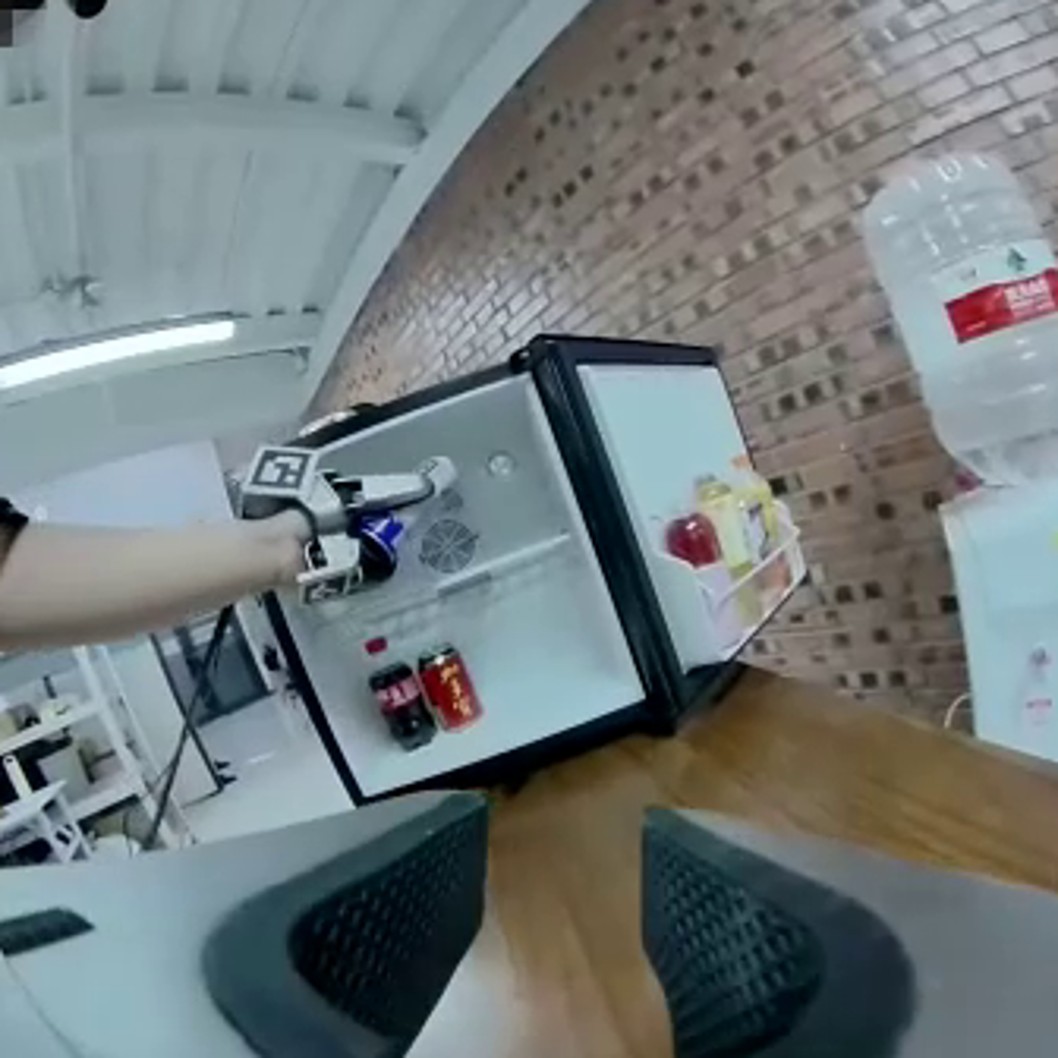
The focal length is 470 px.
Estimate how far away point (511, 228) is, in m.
1.410
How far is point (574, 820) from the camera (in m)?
0.459
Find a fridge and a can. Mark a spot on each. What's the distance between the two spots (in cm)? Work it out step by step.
Fridge: at (584, 625), depth: about 75.6 cm
Can: at (445, 681), depth: about 63.3 cm
Offset in the image plane: about 20.3 cm
Depth offset = 75.6 - 63.3 = 12.3 cm
Straight-line distance = sqrt(offset in the image plane^2 + depth offset^2) = sqrt(20.3^2 + 12.3^2) = 23.7 cm
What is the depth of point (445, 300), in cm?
175.9
